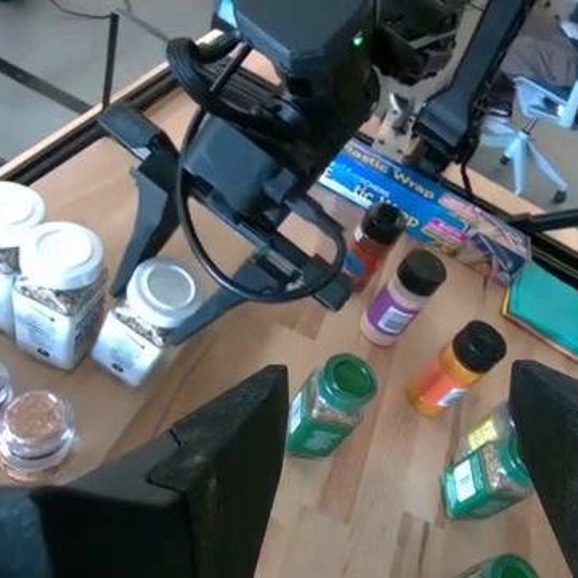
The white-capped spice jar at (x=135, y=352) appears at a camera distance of 34.3 centimeters.
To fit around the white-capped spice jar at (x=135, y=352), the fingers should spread 3.9 centimeters.
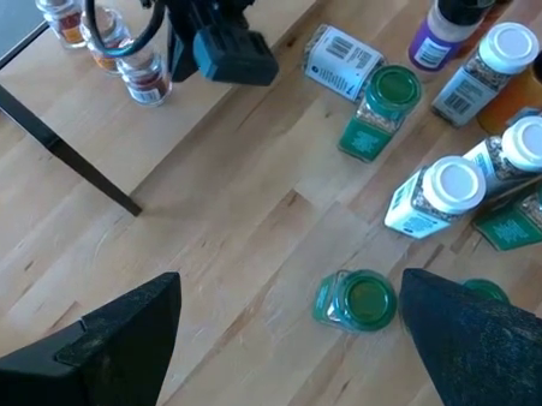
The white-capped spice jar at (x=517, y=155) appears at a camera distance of 31.2 centimeters.
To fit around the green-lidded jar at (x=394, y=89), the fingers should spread 4.0 centimeters.
